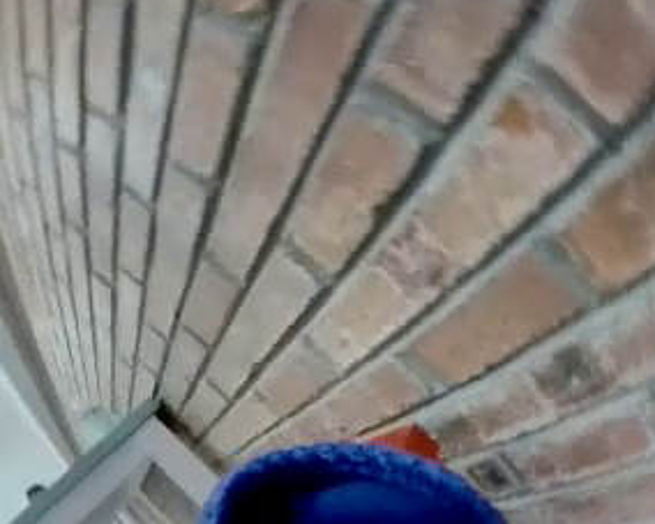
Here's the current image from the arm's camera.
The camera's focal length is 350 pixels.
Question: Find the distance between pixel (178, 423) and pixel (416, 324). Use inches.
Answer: 19.2in.

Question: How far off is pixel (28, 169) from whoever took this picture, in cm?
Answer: 41.7cm.

